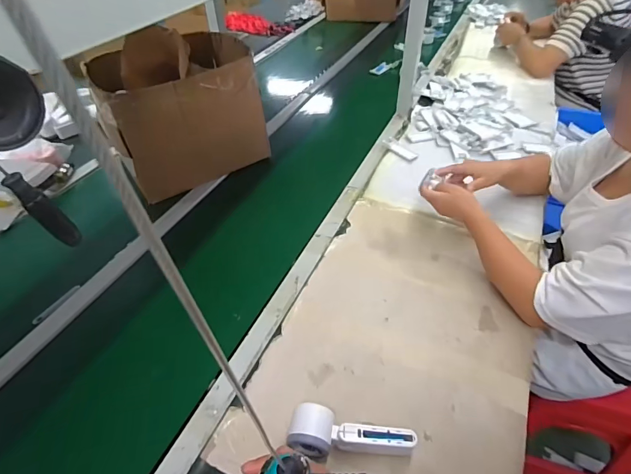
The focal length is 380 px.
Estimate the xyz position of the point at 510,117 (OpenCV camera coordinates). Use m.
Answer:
(0.594, -0.366, 1.164)

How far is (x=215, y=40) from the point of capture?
3.479ft

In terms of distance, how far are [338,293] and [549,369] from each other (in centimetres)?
44.2

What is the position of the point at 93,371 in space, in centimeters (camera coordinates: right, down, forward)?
(-41.2, 24.9, 70.5)

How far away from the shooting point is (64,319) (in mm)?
692

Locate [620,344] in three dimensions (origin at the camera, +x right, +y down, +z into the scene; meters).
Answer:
(0.522, 0.183, 0.652)

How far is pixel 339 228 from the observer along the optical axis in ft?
2.770

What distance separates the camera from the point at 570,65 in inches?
55.88

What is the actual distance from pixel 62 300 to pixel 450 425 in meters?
0.706

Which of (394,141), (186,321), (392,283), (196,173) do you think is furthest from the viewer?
(394,141)

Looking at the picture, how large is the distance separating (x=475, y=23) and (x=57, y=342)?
2.070 meters

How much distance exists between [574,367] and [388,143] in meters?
0.680

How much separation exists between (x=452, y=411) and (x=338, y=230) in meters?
0.416

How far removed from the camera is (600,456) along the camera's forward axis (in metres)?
1.118

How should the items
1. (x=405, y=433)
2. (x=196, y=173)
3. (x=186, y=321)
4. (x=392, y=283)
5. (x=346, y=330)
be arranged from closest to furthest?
1. (x=405, y=433)
2. (x=346, y=330)
3. (x=392, y=283)
4. (x=186, y=321)
5. (x=196, y=173)

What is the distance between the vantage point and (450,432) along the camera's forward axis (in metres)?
0.545

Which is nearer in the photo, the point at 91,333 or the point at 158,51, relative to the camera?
the point at 91,333

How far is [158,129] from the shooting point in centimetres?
82.6

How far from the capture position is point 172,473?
19.97 inches

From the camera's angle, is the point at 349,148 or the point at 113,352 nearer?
the point at 113,352

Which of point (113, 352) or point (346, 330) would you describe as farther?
point (113, 352)

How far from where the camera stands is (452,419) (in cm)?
55.7

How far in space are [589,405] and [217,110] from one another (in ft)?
3.747
